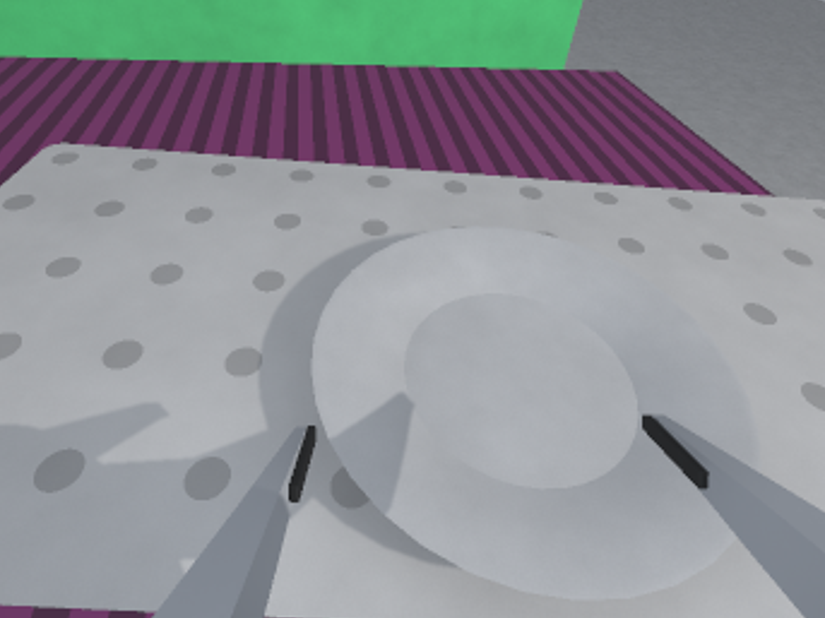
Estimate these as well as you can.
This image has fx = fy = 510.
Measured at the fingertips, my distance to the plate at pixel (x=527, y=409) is 2.6 inches.
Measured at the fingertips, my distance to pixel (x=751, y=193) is 12.7 inches.
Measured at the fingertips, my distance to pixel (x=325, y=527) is 2.6 inches.
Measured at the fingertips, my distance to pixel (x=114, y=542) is 4.7 inches.
